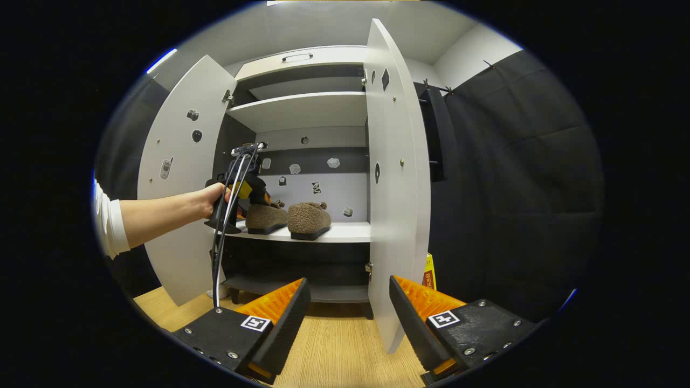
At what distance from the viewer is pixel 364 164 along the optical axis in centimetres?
70.2

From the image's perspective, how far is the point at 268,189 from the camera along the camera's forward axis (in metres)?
0.693

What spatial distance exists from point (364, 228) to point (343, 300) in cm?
25.2

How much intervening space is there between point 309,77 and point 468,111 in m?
0.890

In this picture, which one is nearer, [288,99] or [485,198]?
[288,99]

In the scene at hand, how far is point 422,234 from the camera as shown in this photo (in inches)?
5.55

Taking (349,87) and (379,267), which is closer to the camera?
(379,267)

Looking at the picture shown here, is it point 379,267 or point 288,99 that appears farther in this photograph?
point 288,99

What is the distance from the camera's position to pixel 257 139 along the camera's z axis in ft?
2.213

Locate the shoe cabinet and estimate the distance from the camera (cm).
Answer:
(302,108), 48.8 cm

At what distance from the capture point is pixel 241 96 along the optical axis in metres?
0.458

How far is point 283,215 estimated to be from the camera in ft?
1.636

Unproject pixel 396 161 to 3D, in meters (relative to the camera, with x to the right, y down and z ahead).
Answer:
(0.061, -0.050, 0.199)

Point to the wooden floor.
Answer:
[334, 350]

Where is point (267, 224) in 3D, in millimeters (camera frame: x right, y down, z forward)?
(-209, 79, 418)

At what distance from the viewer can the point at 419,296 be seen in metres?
0.100

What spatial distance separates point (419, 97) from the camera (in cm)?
86.2

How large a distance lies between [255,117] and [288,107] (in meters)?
0.148

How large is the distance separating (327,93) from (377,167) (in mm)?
321
